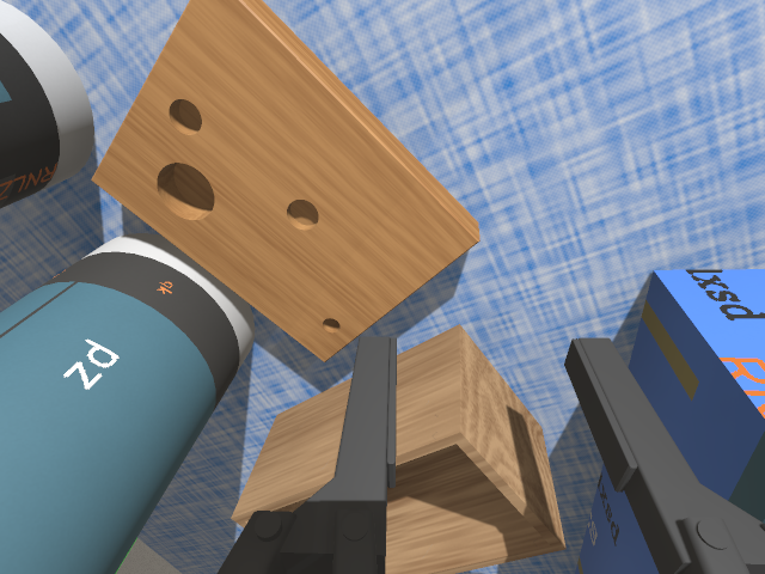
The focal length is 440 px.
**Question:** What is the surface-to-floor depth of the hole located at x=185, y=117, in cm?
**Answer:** Approx. 0.5 centimetres.

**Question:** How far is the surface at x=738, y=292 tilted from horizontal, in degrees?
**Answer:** Approx. 90 deg.

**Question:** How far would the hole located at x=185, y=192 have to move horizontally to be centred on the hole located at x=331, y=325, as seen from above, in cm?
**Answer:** Approx. 6.2 centimetres.

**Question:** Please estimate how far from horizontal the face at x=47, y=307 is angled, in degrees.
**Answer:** Approx. 90 deg.

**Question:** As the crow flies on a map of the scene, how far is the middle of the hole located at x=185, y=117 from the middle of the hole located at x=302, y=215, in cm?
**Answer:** Approx. 4.1 centimetres.

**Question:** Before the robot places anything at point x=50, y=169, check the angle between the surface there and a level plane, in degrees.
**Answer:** Approx. 89 deg.

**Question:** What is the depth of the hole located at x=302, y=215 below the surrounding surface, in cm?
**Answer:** Approx. 0.3 centimetres.

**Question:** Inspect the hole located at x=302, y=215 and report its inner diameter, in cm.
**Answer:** Approx. 1.0 centimetres.

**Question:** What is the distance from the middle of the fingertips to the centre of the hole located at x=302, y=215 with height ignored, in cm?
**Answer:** Approx. 6.1 centimetres.

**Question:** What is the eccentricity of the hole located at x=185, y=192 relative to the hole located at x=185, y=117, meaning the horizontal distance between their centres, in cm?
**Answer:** Approx. 2.2 centimetres.

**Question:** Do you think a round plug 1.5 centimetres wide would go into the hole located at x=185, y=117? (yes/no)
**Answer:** No.

